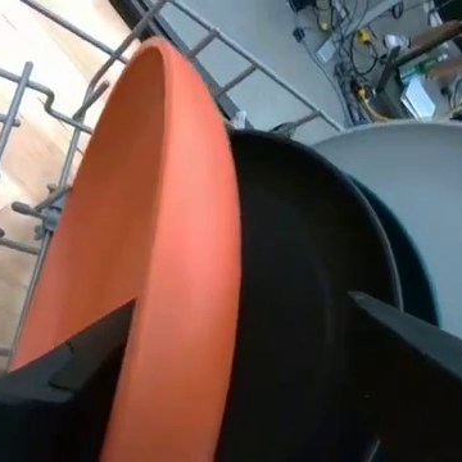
Euclidean distance to the orange plate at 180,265 from fingertips = 4.6 centimeters
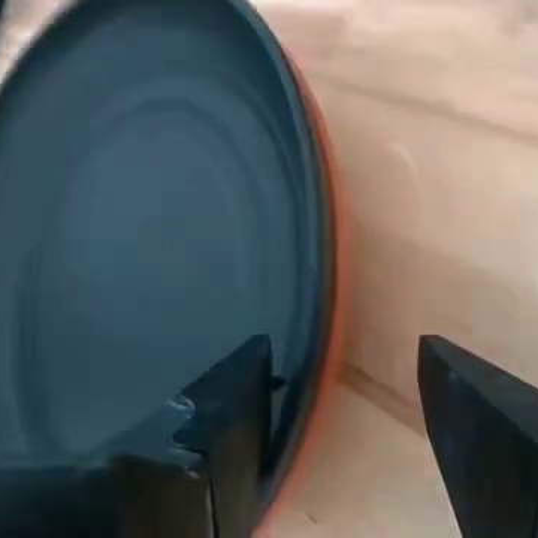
Euclidean distance to the black plate at 136,251 from fingertips = 9.3 centimeters
